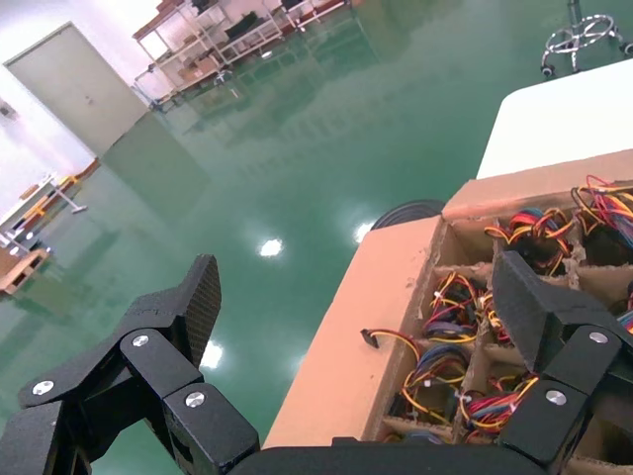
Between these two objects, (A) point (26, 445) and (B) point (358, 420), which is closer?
(A) point (26, 445)

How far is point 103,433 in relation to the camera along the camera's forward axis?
0.103m

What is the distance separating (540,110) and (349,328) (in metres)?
0.852

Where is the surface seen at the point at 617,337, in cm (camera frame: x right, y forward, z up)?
(7.3, 10.1, -2.4)

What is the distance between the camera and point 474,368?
40.9 cm

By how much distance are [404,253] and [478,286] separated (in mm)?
112

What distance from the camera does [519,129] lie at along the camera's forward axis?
3.417 ft

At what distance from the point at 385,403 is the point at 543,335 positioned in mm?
344

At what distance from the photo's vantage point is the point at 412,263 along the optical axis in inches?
21.50

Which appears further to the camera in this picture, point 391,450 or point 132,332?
point 132,332

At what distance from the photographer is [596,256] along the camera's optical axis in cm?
44.3

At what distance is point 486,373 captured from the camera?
415mm

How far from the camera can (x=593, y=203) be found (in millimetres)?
421

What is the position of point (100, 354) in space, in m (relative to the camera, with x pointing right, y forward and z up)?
(-0.052, 0.105, -0.028)

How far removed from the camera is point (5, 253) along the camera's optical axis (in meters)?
4.700

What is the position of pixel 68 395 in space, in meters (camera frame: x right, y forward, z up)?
(-0.054, 0.094, -0.034)

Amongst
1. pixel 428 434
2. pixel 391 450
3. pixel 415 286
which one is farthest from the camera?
pixel 415 286

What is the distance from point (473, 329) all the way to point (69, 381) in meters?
0.418

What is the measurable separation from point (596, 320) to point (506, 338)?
0.335 m

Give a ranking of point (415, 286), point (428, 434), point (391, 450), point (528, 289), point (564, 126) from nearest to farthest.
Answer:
1. point (391, 450)
2. point (528, 289)
3. point (428, 434)
4. point (415, 286)
5. point (564, 126)

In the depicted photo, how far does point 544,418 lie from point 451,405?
0.359 metres

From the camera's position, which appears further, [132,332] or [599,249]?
[599,249]

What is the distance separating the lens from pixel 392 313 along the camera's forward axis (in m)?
0.505
